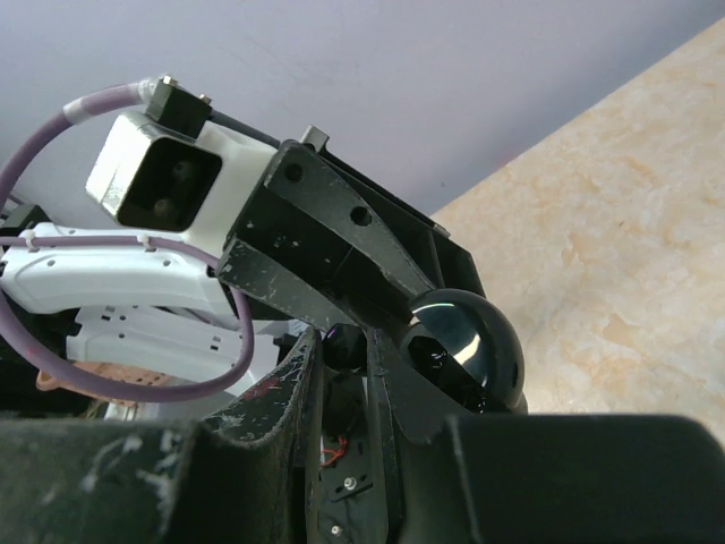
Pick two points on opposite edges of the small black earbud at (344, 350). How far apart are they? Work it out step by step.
Physical span ≈ 1.5 cm
Edges: (344, 324), (344, 371)
Span in pixels = 371 - 324 = 47 px
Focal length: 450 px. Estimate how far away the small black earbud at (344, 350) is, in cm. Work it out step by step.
Depth = focal length * physical span / span in pixels = 450 * 1.5 / 47 = 14.4 cm
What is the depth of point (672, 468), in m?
0.032
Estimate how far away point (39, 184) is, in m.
0.625
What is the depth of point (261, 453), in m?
0.043
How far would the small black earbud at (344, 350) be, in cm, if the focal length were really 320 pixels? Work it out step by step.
Depth = focal length * physical span / span in pixels = 320 * 1.5 / 47 = 10.2 cm
